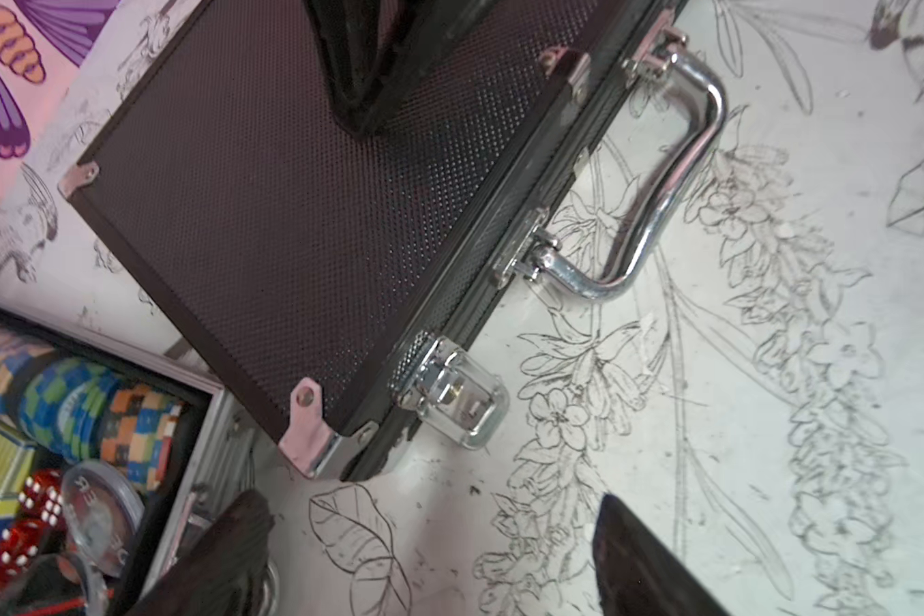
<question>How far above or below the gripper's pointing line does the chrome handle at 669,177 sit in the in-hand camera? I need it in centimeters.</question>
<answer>Up 3.1 cm</answer>
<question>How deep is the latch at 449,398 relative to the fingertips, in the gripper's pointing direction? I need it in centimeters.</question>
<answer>6.1 cm</answer>
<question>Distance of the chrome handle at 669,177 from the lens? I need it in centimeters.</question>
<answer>18.8 cm</answer>
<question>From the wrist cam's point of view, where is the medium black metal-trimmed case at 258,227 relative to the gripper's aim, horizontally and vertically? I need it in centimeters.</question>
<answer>Left 6.7 cm; up 1.8 cm</answer>
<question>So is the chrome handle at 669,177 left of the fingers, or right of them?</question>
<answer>Right</answer>
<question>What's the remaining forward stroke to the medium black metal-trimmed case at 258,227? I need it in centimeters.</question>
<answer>10.2 cm</answer>
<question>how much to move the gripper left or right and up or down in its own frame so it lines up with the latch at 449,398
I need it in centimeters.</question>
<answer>Right 0.6 cm; down 2.5 cm</answer>
